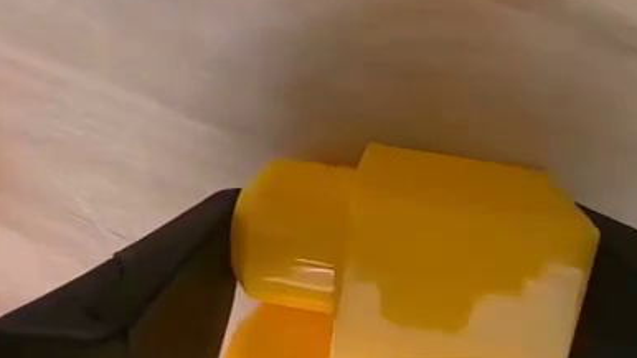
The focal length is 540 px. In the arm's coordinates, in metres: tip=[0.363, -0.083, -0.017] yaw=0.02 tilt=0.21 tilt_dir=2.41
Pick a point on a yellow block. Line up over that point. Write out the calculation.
Yellow block: pixel (448, 241)
Where the gripper would land: (390, 213)
Gap right in the picture: about 0.011 m
Gap up in the picture: about 0.008 m (measured in the arm's xy plane; from this camera angle, the point appears below the landing spot)
Picture right, in the arm's axes = (cos(yaw), sin(yaw)) = (cos(0.02), sin(0.02)) = (1.000, 0.020)
Picture up, in the arm's axes = (-sin(yaw), cos(yaw)) = (-0.020, 1.000)
Move = gap right * picture right + gap up * picture up = 0.011 * (1.000, 0.020) + 0.008 * (-0.020, 1.000) = (0.011, 0.008) m
Target = tip + move = (0.363, -0.083) + (0.011, 0.008) = (0.374, -0.075) m
Length of the move = sqrt(0.011^2 + 0.008^2) = 0.014 m
Lined up before the move (within 0.02 m)? 0.014 < 0.02, so yes
